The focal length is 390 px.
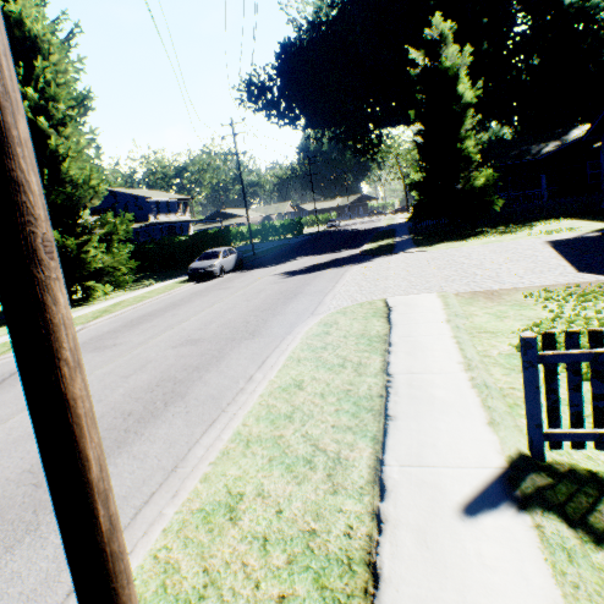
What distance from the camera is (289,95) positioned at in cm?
4843

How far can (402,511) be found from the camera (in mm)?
3588

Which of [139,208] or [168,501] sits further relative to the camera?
[139,208]

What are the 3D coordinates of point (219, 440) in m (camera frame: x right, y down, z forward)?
(-1.07, 1.75, 5.11)

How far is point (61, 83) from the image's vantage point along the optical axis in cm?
1887

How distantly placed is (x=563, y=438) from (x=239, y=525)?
3.22 meters

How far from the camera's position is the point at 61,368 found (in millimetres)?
1428

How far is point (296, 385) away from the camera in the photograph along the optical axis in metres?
6.40

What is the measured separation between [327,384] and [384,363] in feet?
3.73

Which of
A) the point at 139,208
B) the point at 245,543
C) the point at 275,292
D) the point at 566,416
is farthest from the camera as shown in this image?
the point at 139,208

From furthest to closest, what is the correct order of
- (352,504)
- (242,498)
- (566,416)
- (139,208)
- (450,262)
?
(139,208) → (450,262) → (566,416) → (242,498) → (352,504)

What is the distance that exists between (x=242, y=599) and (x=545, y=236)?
21402 millimetres

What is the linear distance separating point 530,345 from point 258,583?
312 centimetres

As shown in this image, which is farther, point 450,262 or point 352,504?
point 450,262

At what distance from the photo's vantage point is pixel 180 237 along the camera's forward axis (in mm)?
35195

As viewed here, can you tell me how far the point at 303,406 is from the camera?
569 cm

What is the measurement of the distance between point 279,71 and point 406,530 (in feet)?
179

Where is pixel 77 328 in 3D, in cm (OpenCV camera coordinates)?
(-804, 91, 1377)

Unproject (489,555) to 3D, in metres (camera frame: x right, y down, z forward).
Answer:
(1.37, 1.84, 3.08)

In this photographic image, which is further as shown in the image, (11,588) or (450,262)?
(450,262)

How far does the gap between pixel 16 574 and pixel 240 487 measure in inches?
81.7

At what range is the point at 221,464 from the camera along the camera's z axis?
4616 millimetres

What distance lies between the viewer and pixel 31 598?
335cm
